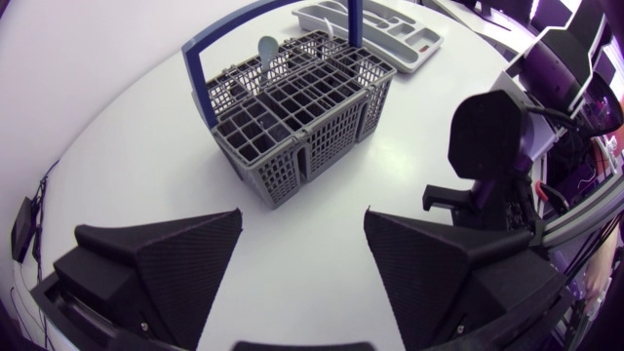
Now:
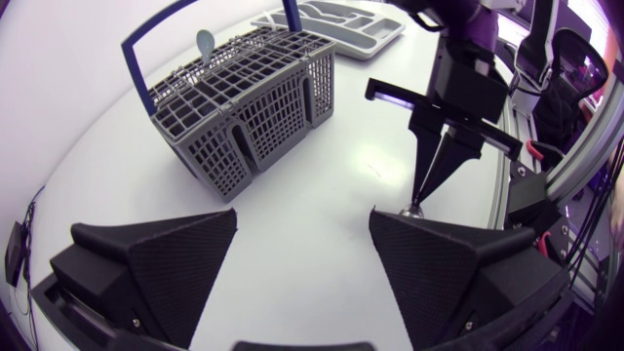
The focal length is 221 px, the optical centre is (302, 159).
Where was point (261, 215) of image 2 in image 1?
[307, 224]
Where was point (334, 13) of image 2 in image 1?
[375, 12]
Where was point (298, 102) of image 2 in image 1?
[354, 124]
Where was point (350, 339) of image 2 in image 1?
[372, 335]
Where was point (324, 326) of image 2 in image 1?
[353, 323]
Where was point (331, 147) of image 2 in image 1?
[373, 164]
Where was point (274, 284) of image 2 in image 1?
[316, 286]
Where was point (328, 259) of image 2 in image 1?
[363, 268]
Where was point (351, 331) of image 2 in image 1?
[374, 329]
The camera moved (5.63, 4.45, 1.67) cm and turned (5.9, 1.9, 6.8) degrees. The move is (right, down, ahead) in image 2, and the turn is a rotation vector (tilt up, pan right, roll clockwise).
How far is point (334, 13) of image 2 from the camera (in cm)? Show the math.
In image 1: (375, 12)
Lens distortion: too large to triangulate
Estimated depth ≈ 62.1 cm
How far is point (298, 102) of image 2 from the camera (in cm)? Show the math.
In image 1: (354, 124)
Lens distortion: small
Corrected for the turn = (354, 124) rotated by (-5.9, -1.9, -6.8) degrees = (343, 142)
Parallax in x = 343 − 298 = 45 px
Pixels from centre = 343 − 302 = 41 px
Depth = (focal length × move right − pixels from centre × move ahead) / parallax = (221 × 5.63 − 41 × 1.67) / 45 = (1244.23 − 68.47) / 45 = 1175.76 / 45 = 26.1 cm
